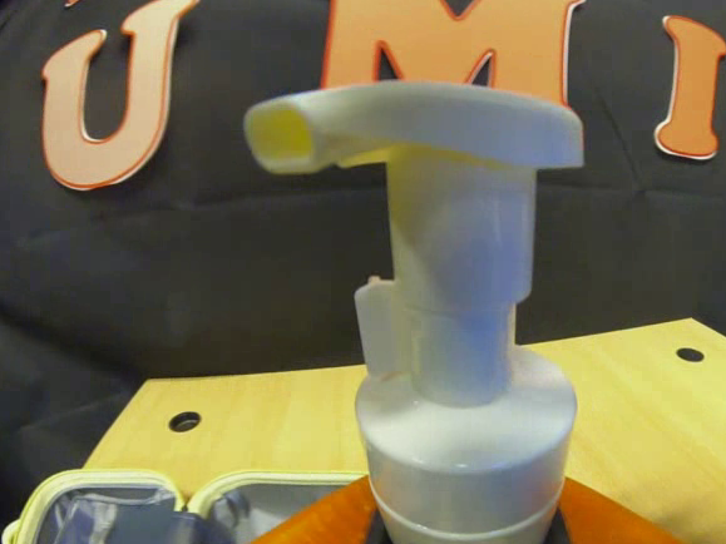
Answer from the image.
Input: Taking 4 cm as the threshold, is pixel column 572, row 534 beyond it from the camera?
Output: yes
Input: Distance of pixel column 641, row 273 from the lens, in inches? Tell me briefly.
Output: Pixel column 641, row 273 sits 22.9 in from the camera.
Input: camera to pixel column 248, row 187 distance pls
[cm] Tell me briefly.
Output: Along the camera's viewing axis, pixel column 248, row 187 is 51.1 cm out.
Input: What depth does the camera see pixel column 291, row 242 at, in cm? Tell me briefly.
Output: Pixel column 291, row 242 is at a depth of 54.7 cm.
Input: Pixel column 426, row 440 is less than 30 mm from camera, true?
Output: no
